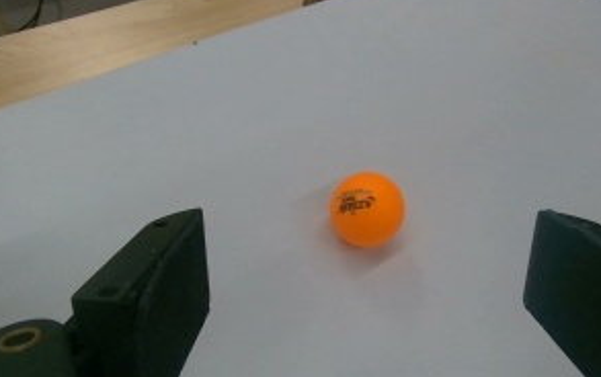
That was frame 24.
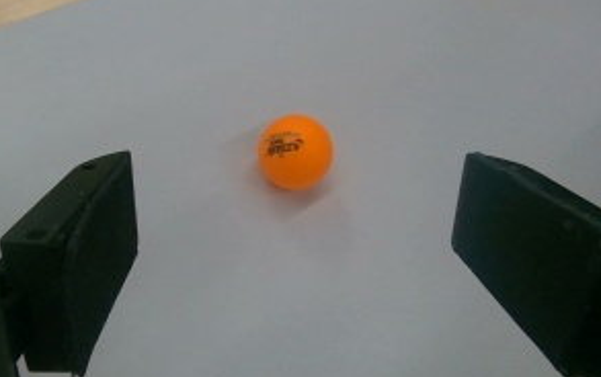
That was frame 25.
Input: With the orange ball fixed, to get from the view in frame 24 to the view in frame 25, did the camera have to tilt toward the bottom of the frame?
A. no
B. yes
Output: B
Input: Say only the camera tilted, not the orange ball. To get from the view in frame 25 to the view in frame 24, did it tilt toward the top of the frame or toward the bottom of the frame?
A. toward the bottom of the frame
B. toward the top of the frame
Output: B
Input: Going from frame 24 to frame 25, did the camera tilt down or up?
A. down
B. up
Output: A
